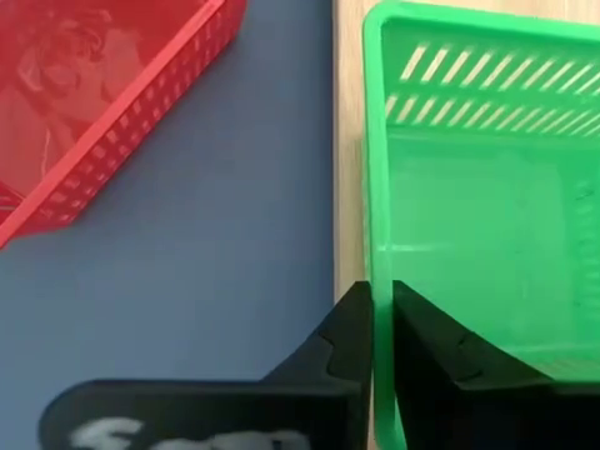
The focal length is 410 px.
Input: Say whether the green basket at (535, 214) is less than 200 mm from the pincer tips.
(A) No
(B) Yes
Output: B
